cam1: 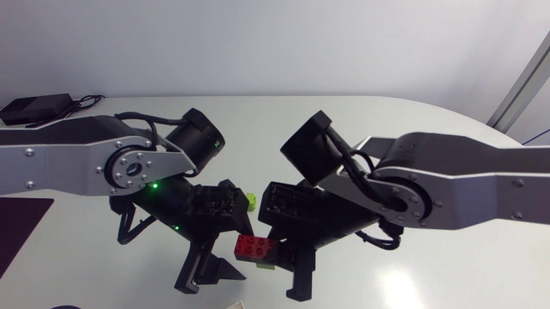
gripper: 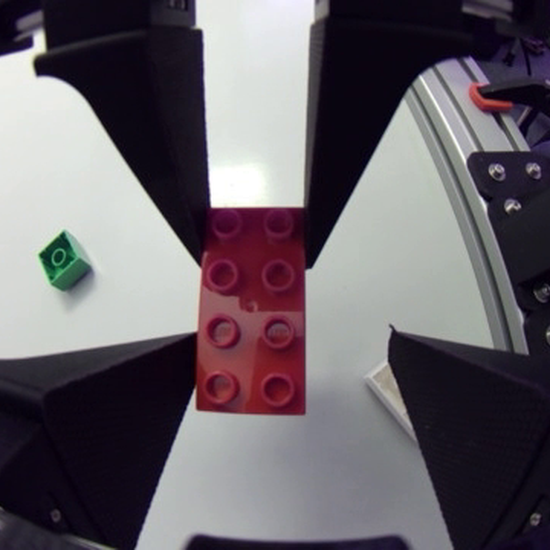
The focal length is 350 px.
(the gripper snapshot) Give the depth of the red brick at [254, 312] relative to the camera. Approx. 96 millimetres
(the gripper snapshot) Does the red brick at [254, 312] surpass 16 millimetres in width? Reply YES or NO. YES
